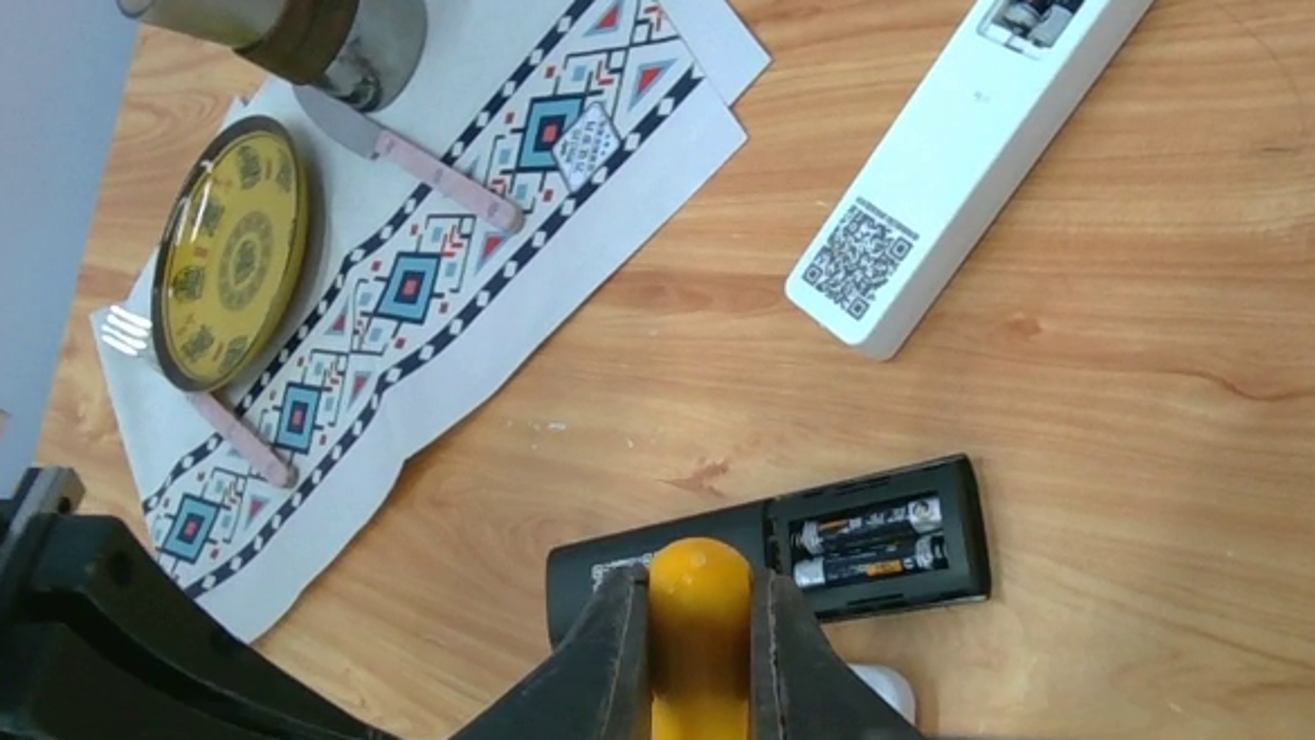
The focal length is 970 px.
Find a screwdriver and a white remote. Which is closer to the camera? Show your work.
Screwdriver: at (695, 574), depth ≈ 13.3 cm
White remote: at (1066, 1), depth ≈ 24.8 cm
Depths: 13.3 < 24.8
Answer: screwdriver
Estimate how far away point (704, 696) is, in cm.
13.7
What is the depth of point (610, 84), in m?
0.375
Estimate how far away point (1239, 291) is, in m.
0.231
